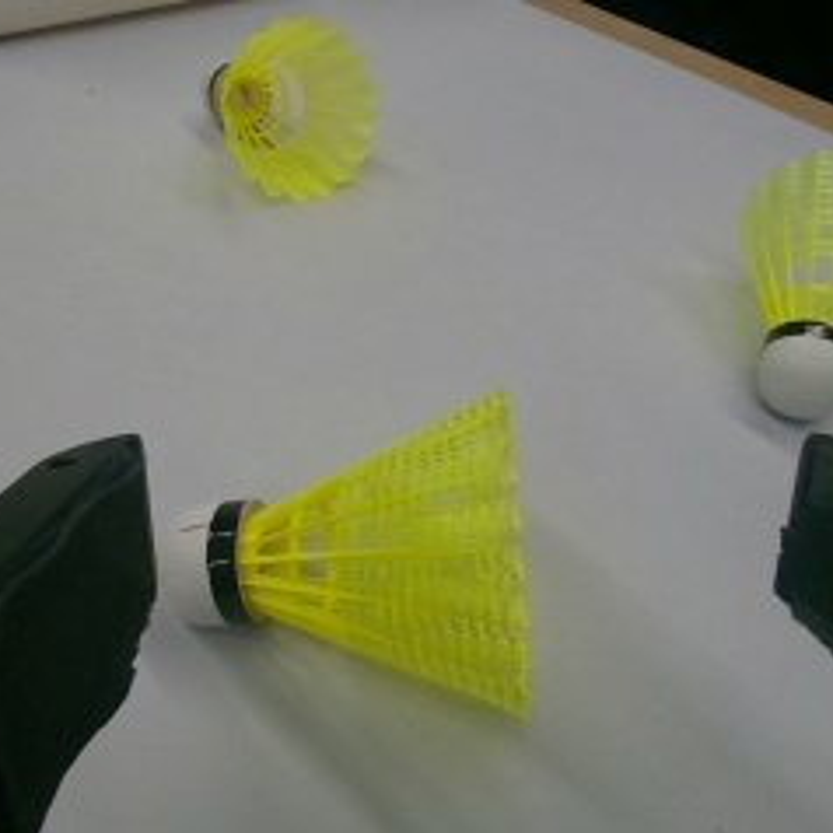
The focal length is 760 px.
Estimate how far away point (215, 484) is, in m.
0.197
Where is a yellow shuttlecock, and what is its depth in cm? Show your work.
Position in the image: (400, 540)
Edge pixels: (224, 586), (520, 551)
Apparent size = √((520 - 224)² + (586 - 551)²) = 298 px
True size ≈ 5.9 cm
Distance from the camera = focal length × true size / apparent size = 760 × 5.9 / 298 = 15.0 cm
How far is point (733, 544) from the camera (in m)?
0.199
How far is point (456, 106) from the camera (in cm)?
36.8
